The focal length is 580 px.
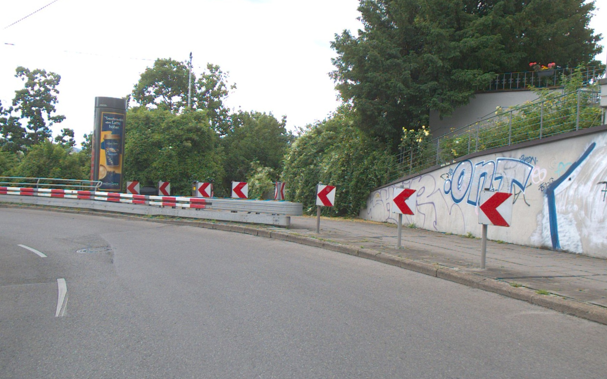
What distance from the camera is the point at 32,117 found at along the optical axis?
41099 mm

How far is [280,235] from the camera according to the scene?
48.8 ft

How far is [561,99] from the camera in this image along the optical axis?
1485 centimetres

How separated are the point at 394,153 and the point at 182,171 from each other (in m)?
16.3

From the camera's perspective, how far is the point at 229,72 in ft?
153

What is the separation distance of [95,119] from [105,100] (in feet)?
3.43

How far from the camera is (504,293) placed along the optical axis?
8.55 m

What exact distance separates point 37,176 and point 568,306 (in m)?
31.3

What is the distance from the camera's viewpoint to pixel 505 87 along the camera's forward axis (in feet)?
72.7

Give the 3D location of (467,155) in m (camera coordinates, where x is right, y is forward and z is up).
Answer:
(4.39, 15.51, 0.86)

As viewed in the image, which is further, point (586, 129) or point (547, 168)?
point (547, 168)

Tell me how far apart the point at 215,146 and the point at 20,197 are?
38.3 ft

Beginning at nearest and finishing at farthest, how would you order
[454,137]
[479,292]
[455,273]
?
[479,292] → [455,273] → [454,137]

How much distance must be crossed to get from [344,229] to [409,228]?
7.07 ft

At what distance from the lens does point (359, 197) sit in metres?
21.0

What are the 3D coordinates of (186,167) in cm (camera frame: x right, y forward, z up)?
(-663, 3327, 119)

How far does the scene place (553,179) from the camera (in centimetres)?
1264

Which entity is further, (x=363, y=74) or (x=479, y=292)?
(x=363, y=74)

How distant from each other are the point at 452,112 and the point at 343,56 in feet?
14.2

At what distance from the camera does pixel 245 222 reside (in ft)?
58.0

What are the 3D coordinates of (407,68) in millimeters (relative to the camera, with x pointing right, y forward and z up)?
(3373, 18893, 3750)

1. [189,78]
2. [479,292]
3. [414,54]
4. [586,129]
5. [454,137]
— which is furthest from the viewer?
[189,78]

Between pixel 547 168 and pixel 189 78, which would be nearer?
pixel 547 168
